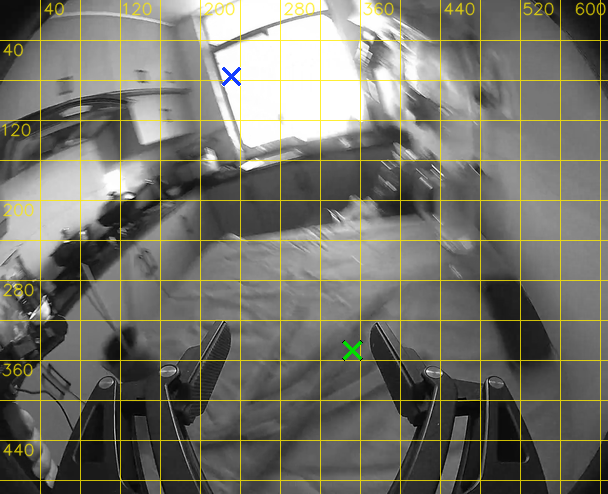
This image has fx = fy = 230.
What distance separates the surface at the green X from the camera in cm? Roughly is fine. 28 centimetres
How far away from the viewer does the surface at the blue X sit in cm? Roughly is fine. 157 centimetres
